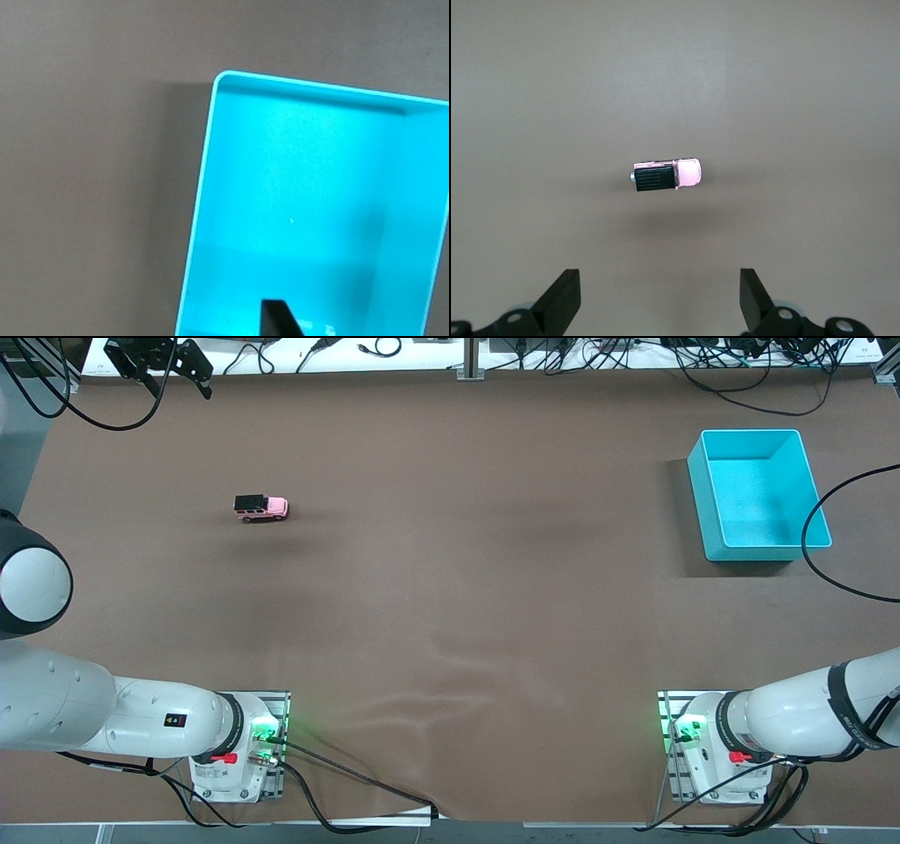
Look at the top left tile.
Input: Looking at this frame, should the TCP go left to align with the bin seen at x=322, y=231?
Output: No.
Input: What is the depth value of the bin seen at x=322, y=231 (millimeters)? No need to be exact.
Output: The camera is separated from the bin seen at x=322, y=231 by 553 millimetres.
